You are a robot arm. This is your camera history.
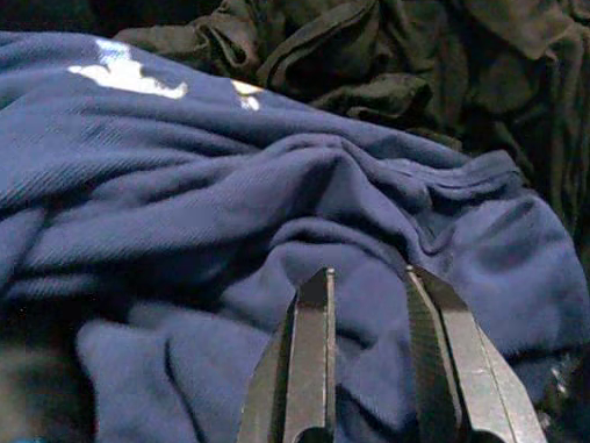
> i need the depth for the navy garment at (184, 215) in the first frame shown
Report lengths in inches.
roughly 6 in
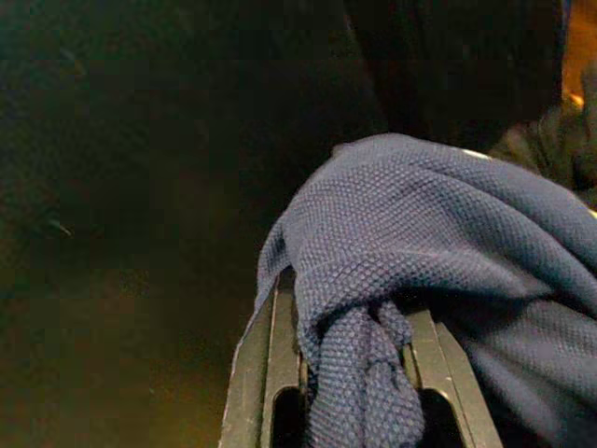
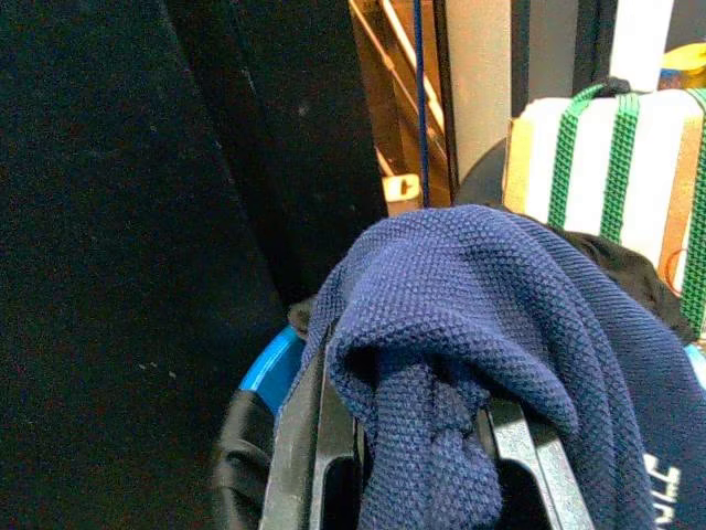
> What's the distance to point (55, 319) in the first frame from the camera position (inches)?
roughly 5 in
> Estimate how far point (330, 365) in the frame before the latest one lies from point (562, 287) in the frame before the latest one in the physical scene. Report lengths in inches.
roughly 2 in
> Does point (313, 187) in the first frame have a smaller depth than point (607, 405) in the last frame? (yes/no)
no
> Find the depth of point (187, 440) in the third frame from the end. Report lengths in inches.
roughly 4 in
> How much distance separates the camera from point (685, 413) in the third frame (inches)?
roughly 4 in
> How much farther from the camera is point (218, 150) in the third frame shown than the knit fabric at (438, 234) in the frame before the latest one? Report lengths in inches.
8 in
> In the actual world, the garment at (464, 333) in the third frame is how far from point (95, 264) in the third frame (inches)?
roughly 11 in
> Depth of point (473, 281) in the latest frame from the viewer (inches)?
roughly 3 in
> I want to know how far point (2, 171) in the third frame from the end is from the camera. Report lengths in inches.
roughly 5 in
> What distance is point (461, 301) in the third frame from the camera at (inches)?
roughly 3 in
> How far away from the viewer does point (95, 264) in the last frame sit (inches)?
roughly 11 in
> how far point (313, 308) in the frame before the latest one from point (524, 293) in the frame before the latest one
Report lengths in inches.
roughly 2 in
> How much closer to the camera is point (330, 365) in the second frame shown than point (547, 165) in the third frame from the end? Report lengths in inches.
5 in
